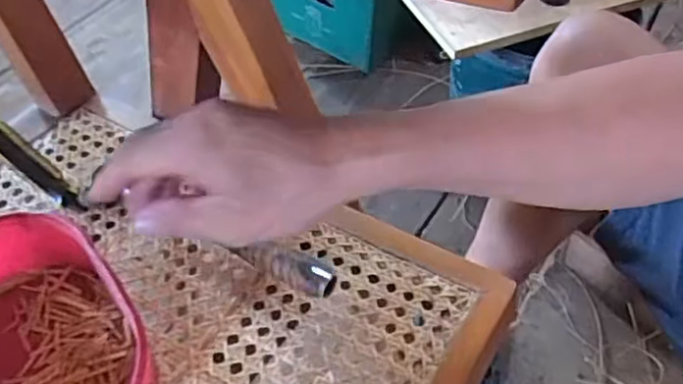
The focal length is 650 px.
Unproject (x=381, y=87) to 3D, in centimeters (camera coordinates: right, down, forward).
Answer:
(8.8, -22.0, 134.0)

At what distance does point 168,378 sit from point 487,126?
27.6cm

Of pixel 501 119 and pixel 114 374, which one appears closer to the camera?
pixel 501 119

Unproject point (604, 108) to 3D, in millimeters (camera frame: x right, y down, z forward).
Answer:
(145, -46, 339)

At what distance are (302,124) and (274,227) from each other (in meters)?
0.058

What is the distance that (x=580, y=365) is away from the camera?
0.923m

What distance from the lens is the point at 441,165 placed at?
1.133 feet

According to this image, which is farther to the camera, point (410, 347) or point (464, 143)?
point (410, 347)

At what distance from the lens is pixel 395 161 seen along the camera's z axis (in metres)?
0.338

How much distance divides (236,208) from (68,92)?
359mm

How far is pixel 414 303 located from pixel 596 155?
0.617 feet

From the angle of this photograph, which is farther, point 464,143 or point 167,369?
point 167,369

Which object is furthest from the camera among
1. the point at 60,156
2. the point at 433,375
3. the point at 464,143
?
the point at 60,156

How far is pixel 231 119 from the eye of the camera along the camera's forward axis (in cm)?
34.7

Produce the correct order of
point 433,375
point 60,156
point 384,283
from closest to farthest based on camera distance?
point 433,375, point 384,283, point 60,156

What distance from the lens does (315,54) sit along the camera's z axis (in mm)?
1389

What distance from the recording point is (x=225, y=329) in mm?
479

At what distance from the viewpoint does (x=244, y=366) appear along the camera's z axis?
18.10 inches

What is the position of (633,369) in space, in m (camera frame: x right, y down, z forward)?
(0.416, 0.249, 0.899)

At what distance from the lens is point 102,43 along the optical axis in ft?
4.724

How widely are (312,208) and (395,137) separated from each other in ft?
0.190

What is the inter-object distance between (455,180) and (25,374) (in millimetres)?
316

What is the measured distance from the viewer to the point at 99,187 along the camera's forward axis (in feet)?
1.273
